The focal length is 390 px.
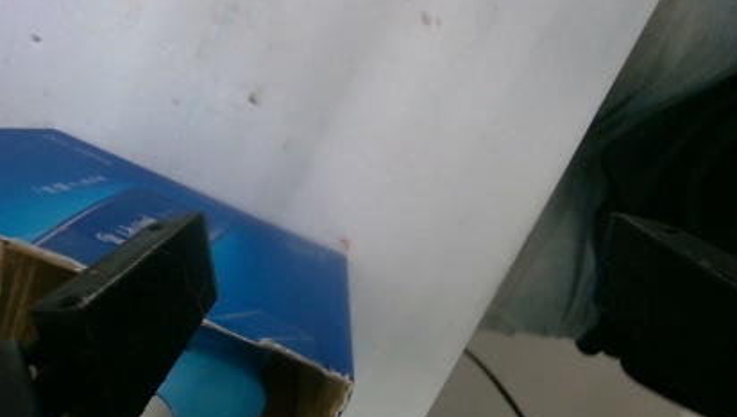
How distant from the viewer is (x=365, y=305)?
0.342 metres

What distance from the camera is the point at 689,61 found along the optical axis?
1.287 ft

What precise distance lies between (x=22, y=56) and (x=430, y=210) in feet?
1.061

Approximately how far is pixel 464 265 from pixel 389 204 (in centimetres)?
8.8

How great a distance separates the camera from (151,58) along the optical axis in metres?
0.282

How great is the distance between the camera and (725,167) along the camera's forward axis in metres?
0.357

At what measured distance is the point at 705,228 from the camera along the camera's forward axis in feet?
1.174

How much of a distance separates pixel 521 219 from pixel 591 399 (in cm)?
113.3

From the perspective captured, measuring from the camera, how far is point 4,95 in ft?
0.917

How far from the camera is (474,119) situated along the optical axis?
313 millimetres

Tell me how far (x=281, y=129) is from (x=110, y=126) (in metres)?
0.128

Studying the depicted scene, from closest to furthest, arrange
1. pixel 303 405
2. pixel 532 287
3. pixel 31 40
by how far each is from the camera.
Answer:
pixel 303 405 < pixel 31 40 < pixel 532 287

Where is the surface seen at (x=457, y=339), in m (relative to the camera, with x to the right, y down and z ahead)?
(0.082, 0.121, 0.359)

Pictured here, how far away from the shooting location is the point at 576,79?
313 mm

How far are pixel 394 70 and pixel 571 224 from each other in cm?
28.9

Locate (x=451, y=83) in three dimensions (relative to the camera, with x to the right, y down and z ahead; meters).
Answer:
(0.065, -0.098, 0.305)

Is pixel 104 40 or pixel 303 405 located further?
pixel 104 40

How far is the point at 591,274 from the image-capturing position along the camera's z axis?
43.8cm

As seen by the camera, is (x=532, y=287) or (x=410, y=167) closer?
(x=410, y=167)

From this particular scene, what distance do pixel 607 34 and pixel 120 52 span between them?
370 millimetres

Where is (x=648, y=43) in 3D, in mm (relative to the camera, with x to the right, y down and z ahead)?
(281, -165, 390)

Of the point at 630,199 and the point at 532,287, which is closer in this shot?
the point at 630,199

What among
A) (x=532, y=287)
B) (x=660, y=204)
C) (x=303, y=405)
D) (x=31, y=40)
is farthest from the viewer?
(x=532, y=287)
